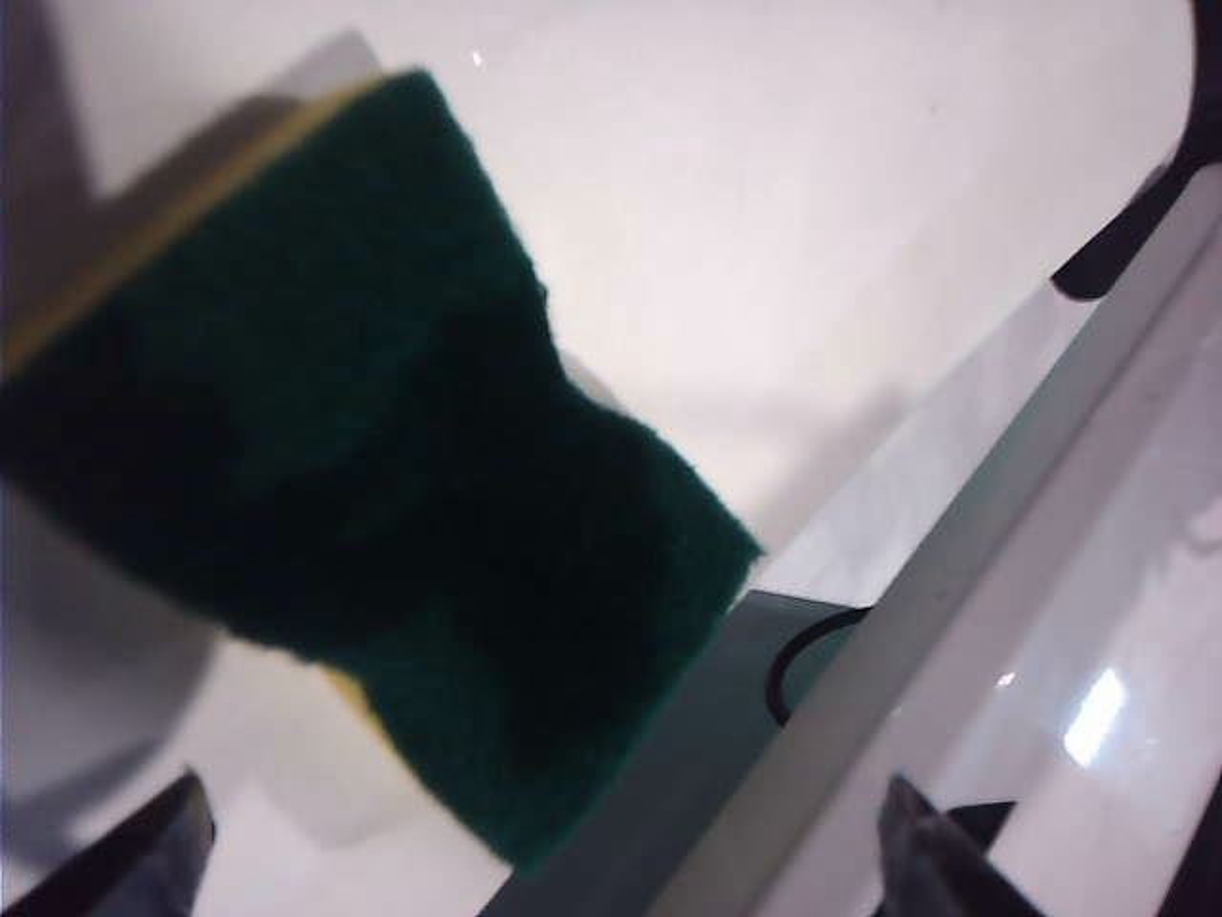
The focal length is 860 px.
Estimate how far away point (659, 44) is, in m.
0.175
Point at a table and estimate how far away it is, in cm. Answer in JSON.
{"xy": [802, 213], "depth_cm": 20.7}
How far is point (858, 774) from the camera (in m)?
0.189
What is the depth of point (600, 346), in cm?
17.3
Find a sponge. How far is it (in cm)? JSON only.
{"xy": [365, 478], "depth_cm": 11.8}
